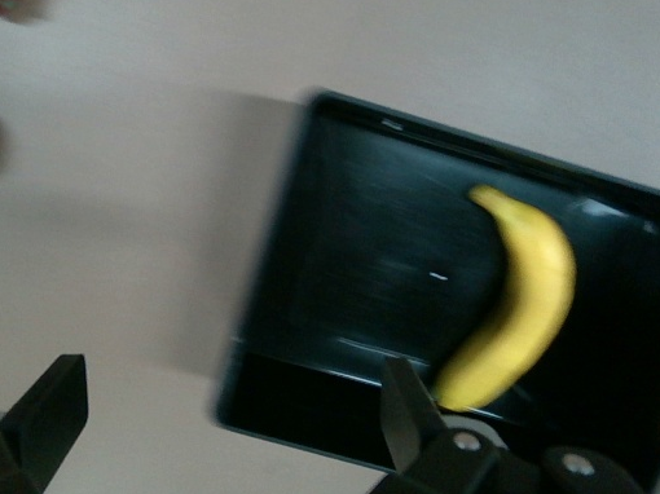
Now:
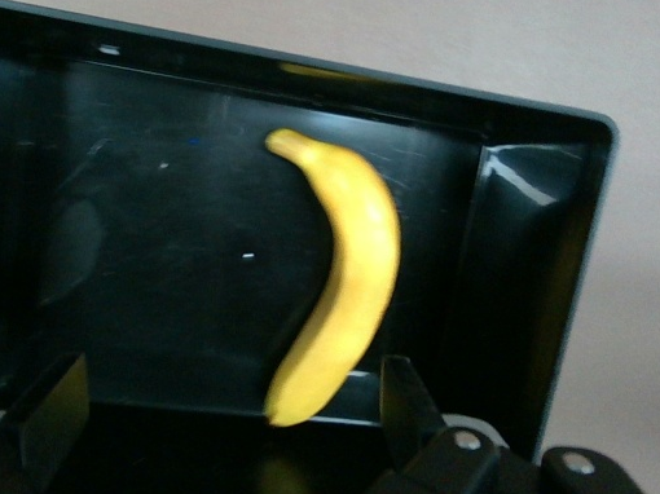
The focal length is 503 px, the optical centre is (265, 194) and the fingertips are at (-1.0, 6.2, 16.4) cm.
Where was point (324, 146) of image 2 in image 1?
[518, 204]
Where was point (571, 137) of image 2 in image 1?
out of view
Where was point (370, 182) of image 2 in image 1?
[556, 238]
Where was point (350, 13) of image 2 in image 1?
[553, 102]
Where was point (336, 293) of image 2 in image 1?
[508, 317]
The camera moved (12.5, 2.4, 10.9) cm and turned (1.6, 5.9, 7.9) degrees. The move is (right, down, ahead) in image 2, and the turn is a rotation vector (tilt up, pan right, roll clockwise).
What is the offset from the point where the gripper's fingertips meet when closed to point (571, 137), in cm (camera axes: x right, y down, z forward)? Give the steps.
Match in image 1: out of view, so can't triangulate
Depth by eye ≈ 26.3 cm
Right of the camera ≈ 16.2 cm
Down from the camera ≈ -3.0 cm
From the fingertips = (right, down, depth) - fingertips = (16.2, -3.0, 26.3) - (-1.0, 6.2, 16.4) = (17.2, -9.2, 9.9) cm
Between the fingers? no
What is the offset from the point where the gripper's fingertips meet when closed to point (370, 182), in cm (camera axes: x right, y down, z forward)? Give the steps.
Match in image 1: (556, 238)
Lens distortion: small
Corrected for the turn = (556, 238) rotated by (-1.6, -5.9, -7.9) degrees = (495, 215)
Disparity in x = 495 - 370 = 125 px
Pixels from centre = 495 - 265 = 230 px
Depth = (focal length × move right - pixels from centre × move ahead) / disparity = (503 × 12.5 - 230 × 10.9) / 125 = (6287.5 - 2507) / 125 = 3780.5 / 125 = 30.2 cm
Right of the camera = (x - centre x) × depth / focal length = (370 - 265) × 30.2 / 503 = 6.3 cm
Down from the camera = (y - centre y) × depth / focal length = (182 - 194) × 30.2 / 503 = -0.7 cm
From the fingertips = (right, down, depth) - fingertips = (6.3, -0.7, 30.2) - (-1.0, 6.2, 16.4) = (7.3, -6.9, 13.8) cm
Between the fingers? no
